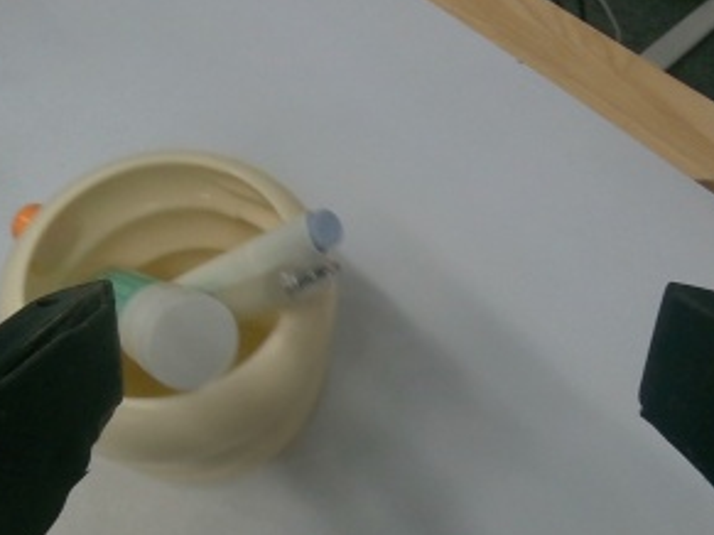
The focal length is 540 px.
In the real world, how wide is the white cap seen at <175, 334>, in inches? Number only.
1.2
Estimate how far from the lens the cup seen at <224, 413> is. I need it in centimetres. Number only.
14.3
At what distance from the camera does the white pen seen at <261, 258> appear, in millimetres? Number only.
149
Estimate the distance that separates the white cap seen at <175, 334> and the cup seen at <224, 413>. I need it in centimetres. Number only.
2.5
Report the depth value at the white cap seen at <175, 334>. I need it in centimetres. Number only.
13.6
